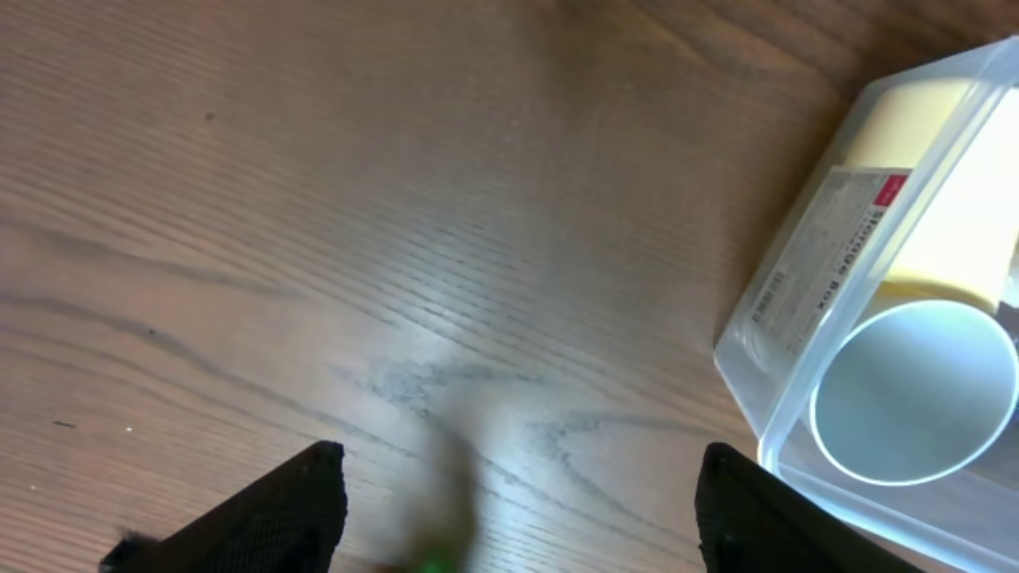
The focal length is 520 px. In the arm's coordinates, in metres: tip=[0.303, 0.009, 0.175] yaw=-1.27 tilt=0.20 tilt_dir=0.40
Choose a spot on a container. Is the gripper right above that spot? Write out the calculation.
Container: pixel (949, 516)
Spot straight below the gripper: (519, 263)
Offset right in the image ≈ 0.182 m
Offset up in the image ≈ -0.088 m
Image right, in the arm's axes = (cos(yaw), sin(yaw)) = (cos(-1.27), sin(-1.27)) = (0.296, -0.955)
Image up, in the arm's axes = (-sin(yaw), cos(yaw)) = (0.955, 0.296)
Move = offset right × image right + offset up × image up = 0.182 × (0.296, -0.955) + (-0.088) × (0.955, 0.296) = (-0.030, -0.200) m
Goal = tip + move = (0.303, 0.009) + (-0.030, -0.200) = (0.273, -0.191) m
Length of the move = √((-0.030)² + (-0.200)²) = 0.202 m
Lined up (within 0.02 m)? 0.202 ≥ 0.02, so no
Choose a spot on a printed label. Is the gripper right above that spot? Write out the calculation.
Printed label: pixel (857, 191)
Spot straight below the gripper: (519, 263)
Offset right in the image ≈ 0.138 m
Offset up in the image ≈ 0.043 m
Image right, in the arm's axes = (cos(yaw), sin(yaw)) = (cos(-1.27), sin(-1.27)) = (0.296, -0.955)
Image up, in the arm's axes = (-sin(yaw), cos(yaw)) = (0.955, 0.296)
Move = offset right × image right + offset up × image up = 0.138 × (0.296, -0.955) + 0.043 × (0.955, 0.296) = (0.082, -0.119) m
Goal = tip + move = (0.303, 0.009) + (0.082, -0.119) = (0.385, -0.110) m
Length of the move = √(0.082² + (-0.119)²) = 0.145 m
Lined up (within 0.02 m)? 0.145 ≥ 0.02, so no
